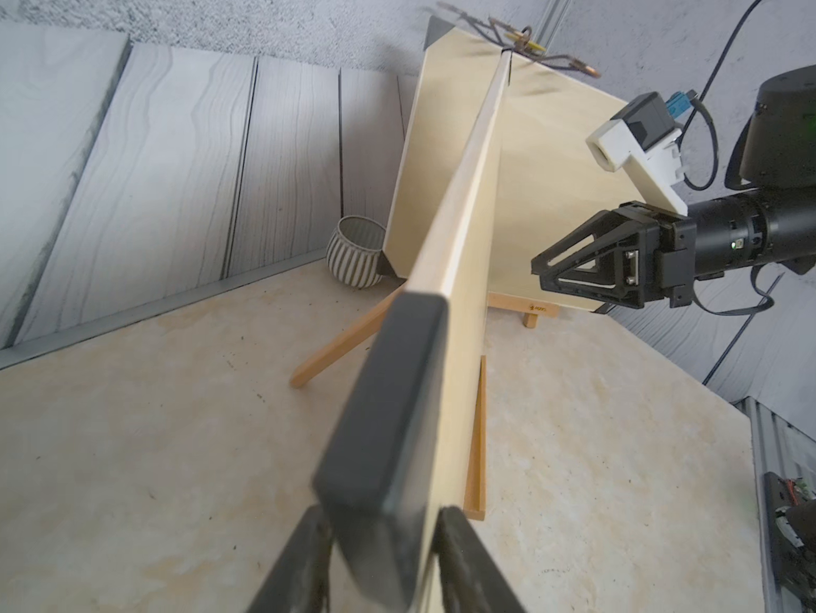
Prompt: How much lateral travel brings the tool tip in line with the striped pot @ (352, 258)? No need to be exact. Say it as you would aloud.
Response: Twenty-seven millimetres to the left

Prompt: how far in front of the tool tip is the striped pot @ (352, 258), along the approach
No need to be exact. Say it as you would aloud.
Response: Four hundred fourteen millimetres

